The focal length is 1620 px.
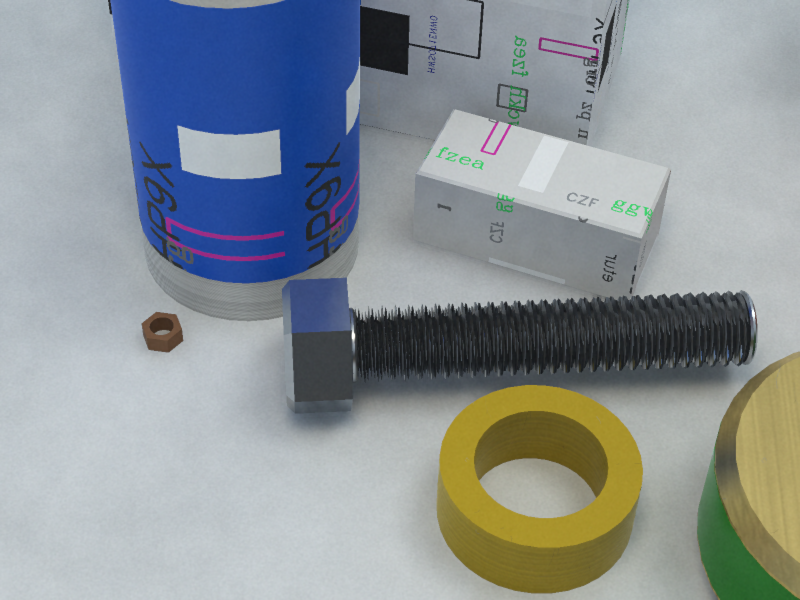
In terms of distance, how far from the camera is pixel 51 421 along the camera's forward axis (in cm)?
41.4

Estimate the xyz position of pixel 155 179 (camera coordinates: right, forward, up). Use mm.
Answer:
(-62, 413, 31)

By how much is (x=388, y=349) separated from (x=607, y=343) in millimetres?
56

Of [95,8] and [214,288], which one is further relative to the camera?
[95,8]

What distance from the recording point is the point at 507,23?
17.79 inches

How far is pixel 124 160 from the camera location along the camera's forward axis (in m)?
0.483

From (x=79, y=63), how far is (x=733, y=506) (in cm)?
26.3

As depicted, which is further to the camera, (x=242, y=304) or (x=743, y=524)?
(x=242, y=304)

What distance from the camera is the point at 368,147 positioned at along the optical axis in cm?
48.9

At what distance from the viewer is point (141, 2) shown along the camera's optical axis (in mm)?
370

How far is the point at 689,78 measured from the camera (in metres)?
0.515

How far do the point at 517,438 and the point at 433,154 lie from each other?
89 mm

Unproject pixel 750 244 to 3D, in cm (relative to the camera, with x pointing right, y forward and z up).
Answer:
(10.1, 46.4, 1.6)

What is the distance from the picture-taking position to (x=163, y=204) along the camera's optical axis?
16.43 inches

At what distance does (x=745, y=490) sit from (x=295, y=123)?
5.41 inches

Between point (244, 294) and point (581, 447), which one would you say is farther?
point (244, 294)

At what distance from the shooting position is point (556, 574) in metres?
0.376
